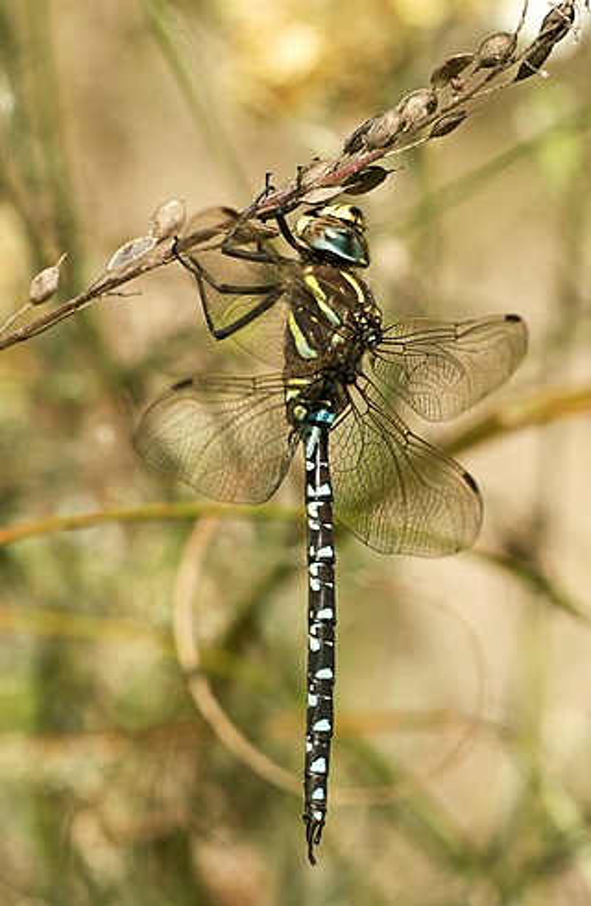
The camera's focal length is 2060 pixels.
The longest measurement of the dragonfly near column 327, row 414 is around 7 centimetres.
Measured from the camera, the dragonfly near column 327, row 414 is 22 centimetres away.
